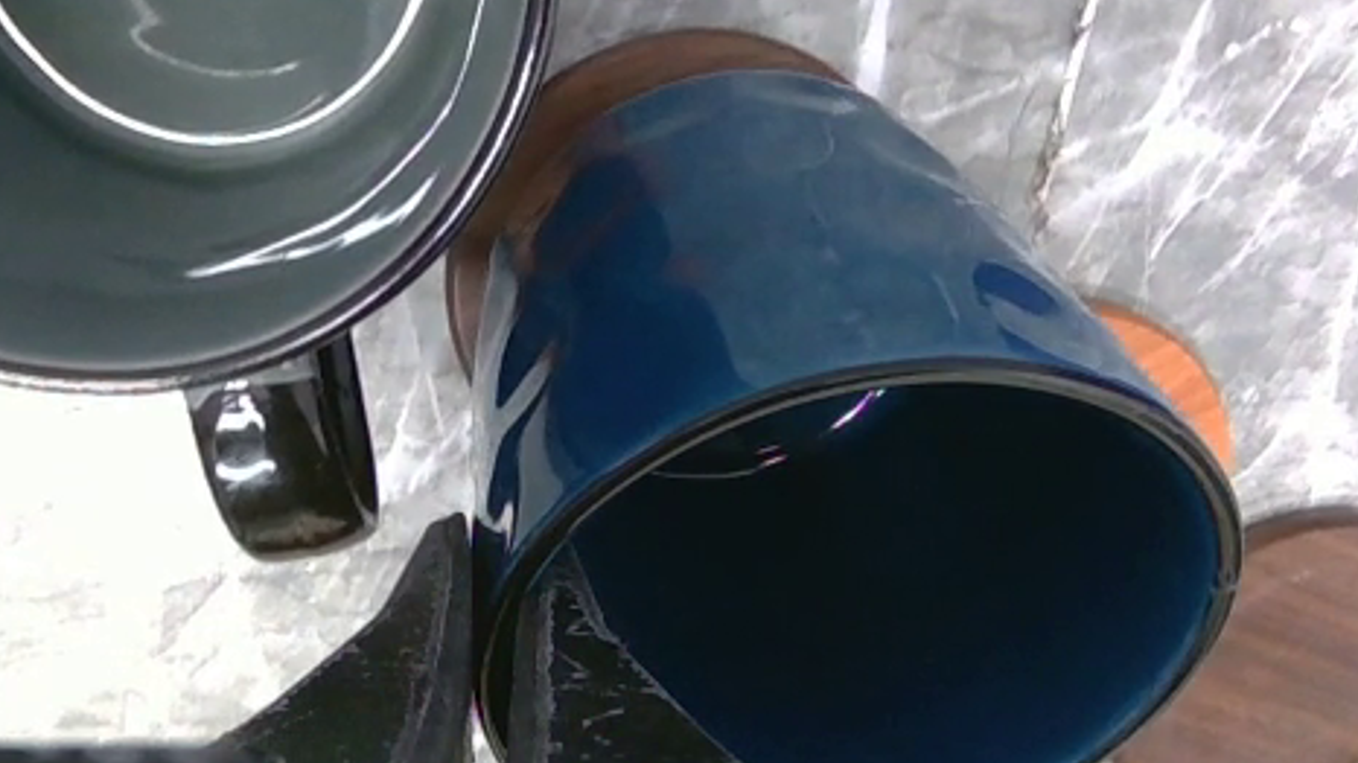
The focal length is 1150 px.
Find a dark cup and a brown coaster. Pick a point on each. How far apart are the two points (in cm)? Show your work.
Dark cup: at (872, 496), depth ≈ 19.6 cm
Brown coaster: at (1333, 674), depth ≈ 26.7 cm
Difference across the image ≈ 13.8 cm
Depth difference = 26.7 − 19.6 = 7.1 cm
Total distance = √(difference across the image² + depth difference²) = √(13.8² + 7.1²) = 15.5 cm
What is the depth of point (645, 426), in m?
0.11
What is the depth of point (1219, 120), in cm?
21.8
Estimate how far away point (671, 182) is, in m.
0.15
